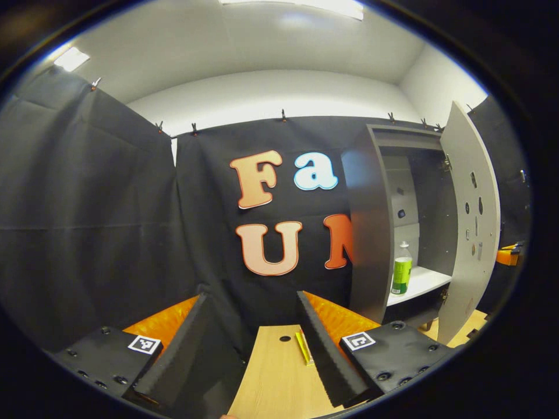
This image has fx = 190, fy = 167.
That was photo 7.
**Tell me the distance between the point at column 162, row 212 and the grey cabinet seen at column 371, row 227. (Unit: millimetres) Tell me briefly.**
About 894 mm apart.

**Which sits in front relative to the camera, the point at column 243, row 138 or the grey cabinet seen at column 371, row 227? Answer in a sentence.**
The grey cabinet seen at column 371, row 227 is the nearer one.

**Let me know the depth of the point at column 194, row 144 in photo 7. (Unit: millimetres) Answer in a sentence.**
Its depth is about 980 mm.

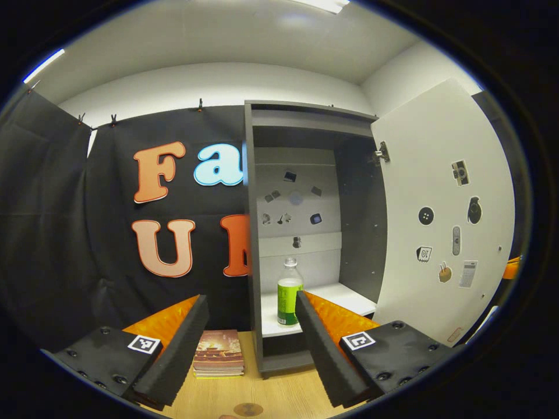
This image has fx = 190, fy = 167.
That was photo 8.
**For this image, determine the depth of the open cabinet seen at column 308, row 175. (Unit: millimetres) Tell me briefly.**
731 mm or so.

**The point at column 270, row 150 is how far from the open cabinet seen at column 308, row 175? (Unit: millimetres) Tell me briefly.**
Around 190 mm.

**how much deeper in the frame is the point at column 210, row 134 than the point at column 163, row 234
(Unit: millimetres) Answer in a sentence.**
The point at column 210, row 134 is farther by 111 mm.

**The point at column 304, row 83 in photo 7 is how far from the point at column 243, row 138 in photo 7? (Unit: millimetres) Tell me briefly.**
Approximately 1003 mm.

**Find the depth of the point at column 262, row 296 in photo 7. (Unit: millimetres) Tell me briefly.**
923 mm, roughly.

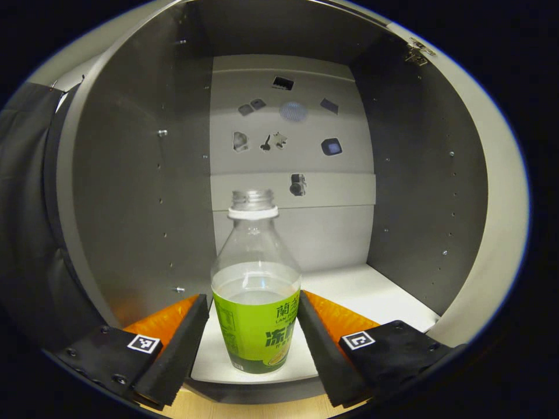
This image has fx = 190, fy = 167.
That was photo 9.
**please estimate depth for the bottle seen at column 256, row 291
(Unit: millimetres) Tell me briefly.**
Depth: 101 mm.

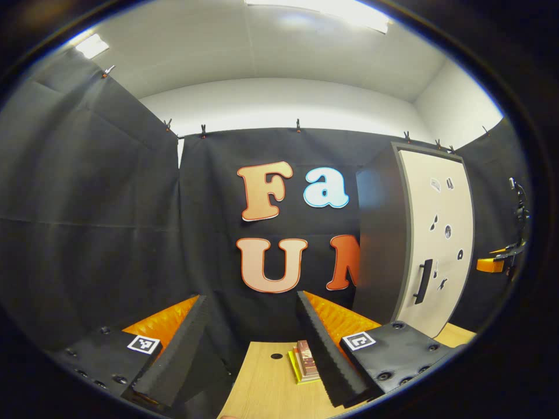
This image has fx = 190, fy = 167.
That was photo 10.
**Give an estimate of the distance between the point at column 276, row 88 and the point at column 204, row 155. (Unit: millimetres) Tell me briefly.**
~1231 mm

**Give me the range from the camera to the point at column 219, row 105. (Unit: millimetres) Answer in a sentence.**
It's 1421 mm away.

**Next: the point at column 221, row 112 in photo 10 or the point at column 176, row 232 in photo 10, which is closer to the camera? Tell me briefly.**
The point at column 176, row 232 in photo 10.

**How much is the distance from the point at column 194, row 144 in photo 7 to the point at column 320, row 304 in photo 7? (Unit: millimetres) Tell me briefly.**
Looks like 1147 mm.

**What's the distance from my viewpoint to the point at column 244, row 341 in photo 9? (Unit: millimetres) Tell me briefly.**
Roughly 100 mm from the viewpoint.

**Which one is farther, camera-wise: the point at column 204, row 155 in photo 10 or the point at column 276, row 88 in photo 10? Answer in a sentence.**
The more distant is the point at column 276, row 88 in photo 10.

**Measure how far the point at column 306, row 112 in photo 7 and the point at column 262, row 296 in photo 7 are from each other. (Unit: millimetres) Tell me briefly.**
About 1292 mm.

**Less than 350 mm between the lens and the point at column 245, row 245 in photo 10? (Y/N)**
N

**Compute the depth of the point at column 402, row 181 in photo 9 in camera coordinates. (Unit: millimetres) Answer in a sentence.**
It's about 302 mm away.

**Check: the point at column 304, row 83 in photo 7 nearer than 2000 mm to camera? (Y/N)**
Y

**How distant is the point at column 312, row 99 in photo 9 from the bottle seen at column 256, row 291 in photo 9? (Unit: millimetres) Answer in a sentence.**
I get 451 mm.

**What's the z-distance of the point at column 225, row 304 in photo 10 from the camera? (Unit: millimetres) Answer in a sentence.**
The depth is 819 mm.

